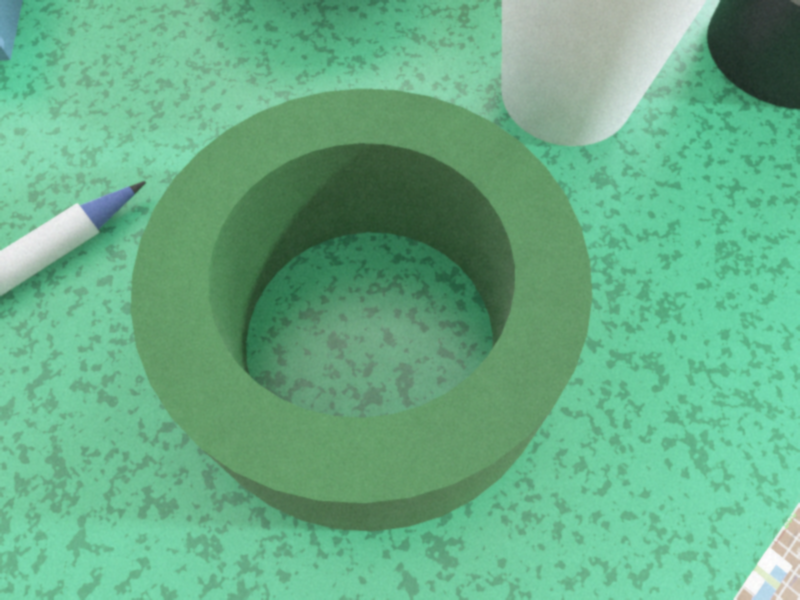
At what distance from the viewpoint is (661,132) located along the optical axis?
0.837 feet

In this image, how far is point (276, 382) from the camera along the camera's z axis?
21.7 centimetres

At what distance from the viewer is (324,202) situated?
21.7cm

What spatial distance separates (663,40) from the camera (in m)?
0.204

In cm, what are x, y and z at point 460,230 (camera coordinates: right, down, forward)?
(1.8, -2.1, 21.4)

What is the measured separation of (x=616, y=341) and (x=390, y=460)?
9.6 cm

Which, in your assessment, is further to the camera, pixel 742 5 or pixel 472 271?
pixel 742 5

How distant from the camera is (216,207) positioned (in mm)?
186

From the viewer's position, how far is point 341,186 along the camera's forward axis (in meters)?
0.212

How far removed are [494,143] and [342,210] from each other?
0.054 m

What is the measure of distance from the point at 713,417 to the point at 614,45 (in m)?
0.111

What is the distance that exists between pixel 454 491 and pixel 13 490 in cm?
12.7

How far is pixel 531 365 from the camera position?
0.168m

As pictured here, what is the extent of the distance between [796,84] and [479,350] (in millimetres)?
147

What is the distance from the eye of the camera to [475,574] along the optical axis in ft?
0.636

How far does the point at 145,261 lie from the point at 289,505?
70 mm

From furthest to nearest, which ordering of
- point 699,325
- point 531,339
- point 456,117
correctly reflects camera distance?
1. point 699,325
2. point 456,117
3. point 531,339

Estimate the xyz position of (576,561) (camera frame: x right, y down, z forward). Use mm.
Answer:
(48, 71, 195)

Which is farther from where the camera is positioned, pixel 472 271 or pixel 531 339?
pixel 472 271

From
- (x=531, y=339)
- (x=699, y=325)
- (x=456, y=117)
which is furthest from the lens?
(x=699, y=325)

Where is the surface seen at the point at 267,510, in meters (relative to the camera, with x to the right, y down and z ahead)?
(-0.037, 0.059, 0.201)

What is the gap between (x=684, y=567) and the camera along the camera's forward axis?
0.194 meters
